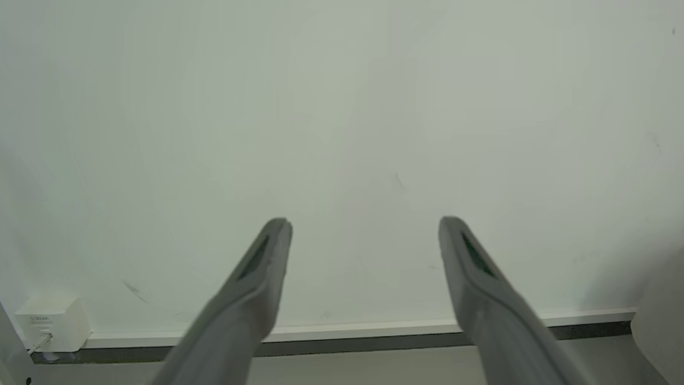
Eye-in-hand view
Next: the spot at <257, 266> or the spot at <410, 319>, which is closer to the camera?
the spot at <257, 266>

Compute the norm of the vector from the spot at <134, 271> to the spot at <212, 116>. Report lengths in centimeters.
32.4 centimetres

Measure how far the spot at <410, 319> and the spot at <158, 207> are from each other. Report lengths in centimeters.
50.6 centimetres

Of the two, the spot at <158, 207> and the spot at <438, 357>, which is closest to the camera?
the spot at <158, 207>

